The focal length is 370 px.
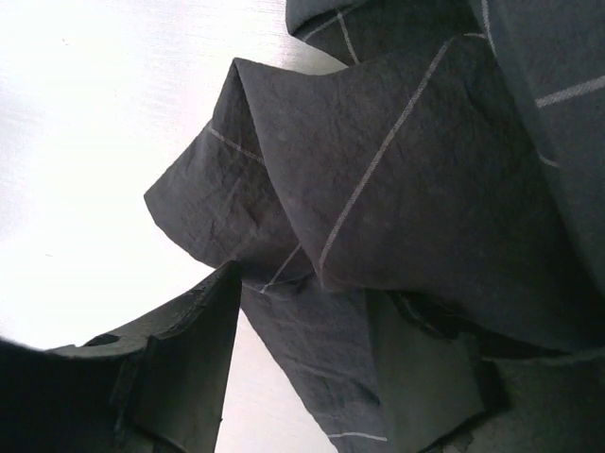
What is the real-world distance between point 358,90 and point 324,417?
0.143m

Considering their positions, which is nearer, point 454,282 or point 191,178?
point 454,282

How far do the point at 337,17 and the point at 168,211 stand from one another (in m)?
0.092

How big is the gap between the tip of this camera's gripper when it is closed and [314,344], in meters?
0.037

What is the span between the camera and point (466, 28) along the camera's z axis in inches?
3.95

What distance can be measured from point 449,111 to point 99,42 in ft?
0.487

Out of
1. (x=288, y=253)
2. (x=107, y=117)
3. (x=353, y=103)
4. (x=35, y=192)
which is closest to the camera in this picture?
(x=353, y=103)

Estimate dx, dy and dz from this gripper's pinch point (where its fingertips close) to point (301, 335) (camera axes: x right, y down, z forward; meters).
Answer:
(0.000, 0.031, 0.012)

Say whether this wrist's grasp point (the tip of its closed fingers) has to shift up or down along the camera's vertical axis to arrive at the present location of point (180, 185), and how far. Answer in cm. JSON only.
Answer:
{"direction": "up", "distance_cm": 3.2}

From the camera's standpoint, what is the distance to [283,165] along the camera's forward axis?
0.112 meters

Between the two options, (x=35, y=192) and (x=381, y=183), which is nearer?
(x=381, y=183)

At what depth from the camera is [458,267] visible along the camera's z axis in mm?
110

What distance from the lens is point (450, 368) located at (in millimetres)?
64

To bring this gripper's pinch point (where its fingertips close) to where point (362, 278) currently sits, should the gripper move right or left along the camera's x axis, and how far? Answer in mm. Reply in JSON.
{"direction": "right", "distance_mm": 20}

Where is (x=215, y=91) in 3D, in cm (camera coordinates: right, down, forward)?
(-3.6, -5.4, 14.7)

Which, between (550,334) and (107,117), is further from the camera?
(107,117)

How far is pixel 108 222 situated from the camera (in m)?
0.186

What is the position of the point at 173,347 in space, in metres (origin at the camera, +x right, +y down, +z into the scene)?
(-0.026, 0.024, 0.073)

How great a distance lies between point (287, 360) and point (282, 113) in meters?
0.112

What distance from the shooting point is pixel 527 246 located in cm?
10.6

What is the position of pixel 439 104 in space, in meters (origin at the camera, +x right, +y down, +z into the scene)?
(0.035, -0.032, 0.097)

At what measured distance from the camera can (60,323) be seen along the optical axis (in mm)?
223

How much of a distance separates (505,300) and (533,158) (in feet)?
0.145

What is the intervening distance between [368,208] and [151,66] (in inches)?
4.41

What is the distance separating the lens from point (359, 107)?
0.336 feet

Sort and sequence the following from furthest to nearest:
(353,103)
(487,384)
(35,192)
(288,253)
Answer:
(35,192)
(288,253)
(353,103)
(487,384)

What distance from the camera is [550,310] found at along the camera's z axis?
112 millimetres
